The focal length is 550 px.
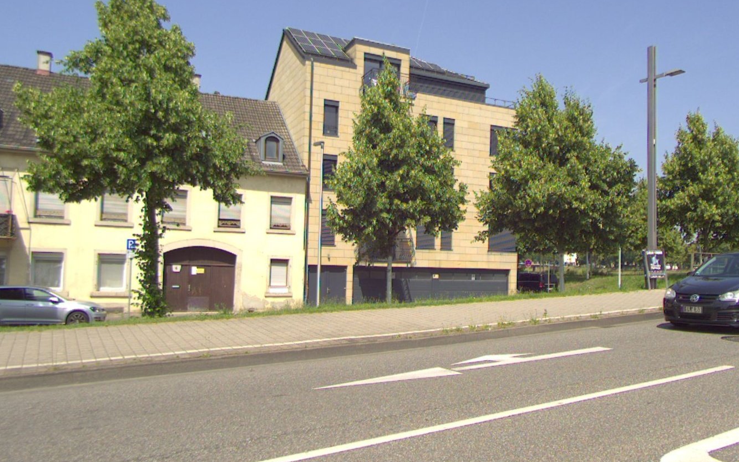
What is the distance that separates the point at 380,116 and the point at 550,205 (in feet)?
20.7

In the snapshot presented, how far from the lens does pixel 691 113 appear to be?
23.8 meters

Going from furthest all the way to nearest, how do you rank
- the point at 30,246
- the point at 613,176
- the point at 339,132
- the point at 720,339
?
the point at 339,132
the point at 30,246
the point at 613,176
the point at 720,339

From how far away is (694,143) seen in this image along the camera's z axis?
77.8ft

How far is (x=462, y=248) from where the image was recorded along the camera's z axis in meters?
30.7

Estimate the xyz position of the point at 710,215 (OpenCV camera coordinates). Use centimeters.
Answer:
(1399, -59, 2226)

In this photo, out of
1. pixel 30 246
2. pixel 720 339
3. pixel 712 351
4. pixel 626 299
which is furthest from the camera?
pixel 30 246

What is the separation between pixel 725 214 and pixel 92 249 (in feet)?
86.5

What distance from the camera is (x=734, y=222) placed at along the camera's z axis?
22.9 meters

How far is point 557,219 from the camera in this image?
20.2 m

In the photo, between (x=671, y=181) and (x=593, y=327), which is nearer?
(x=593, y=327)

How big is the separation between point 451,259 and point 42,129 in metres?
21.6

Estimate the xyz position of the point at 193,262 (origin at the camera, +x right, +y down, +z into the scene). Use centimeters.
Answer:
(-800, 137, 2489)

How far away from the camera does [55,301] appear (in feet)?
60.8

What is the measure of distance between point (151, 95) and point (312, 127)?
1472 centimetres

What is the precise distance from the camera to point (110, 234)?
23.3 m

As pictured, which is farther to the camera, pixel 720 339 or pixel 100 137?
pixel 100 137

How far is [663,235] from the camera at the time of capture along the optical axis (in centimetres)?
4649

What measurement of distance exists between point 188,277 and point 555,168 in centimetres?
1632

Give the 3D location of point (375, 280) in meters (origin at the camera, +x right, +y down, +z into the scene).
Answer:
(0.32, 2.47, 28.62)

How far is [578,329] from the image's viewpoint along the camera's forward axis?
987cm

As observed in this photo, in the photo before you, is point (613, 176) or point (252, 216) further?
point (252, 216)

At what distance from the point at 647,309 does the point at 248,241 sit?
59.0ft
